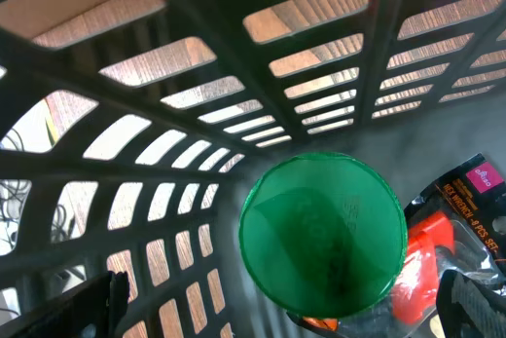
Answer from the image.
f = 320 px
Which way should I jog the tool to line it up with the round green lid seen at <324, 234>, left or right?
right
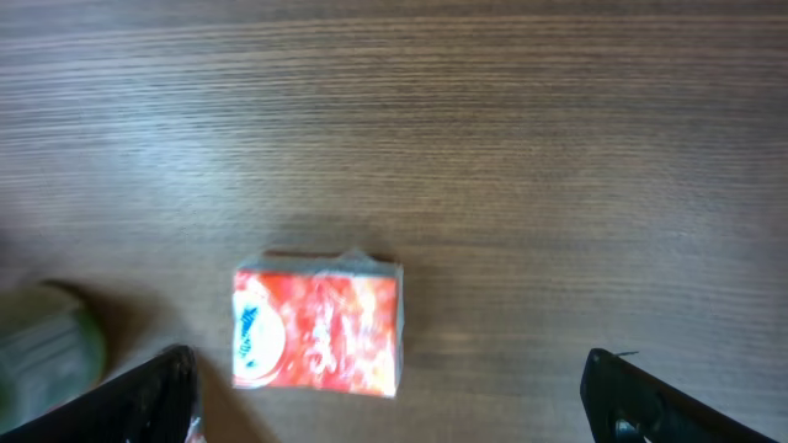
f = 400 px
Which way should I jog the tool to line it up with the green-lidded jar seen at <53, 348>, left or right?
left
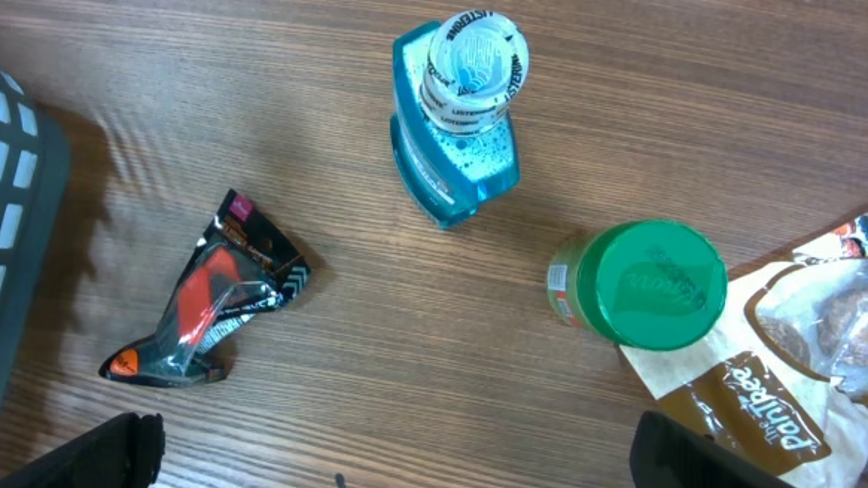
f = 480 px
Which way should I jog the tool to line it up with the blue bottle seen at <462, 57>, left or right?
right
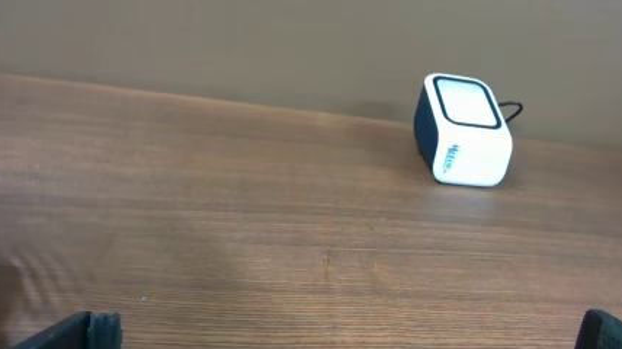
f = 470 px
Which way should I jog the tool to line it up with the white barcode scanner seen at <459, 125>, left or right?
right
